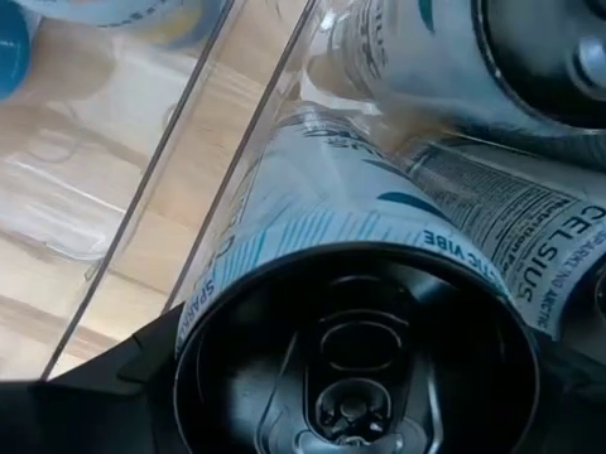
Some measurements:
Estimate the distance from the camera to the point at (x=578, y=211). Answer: about 0.109 metres
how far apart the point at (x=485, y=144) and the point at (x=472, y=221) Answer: about 0.047 metres
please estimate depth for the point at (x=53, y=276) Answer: about 0.250 metres
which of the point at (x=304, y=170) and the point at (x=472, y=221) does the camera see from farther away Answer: the point at (x=472, y=221)
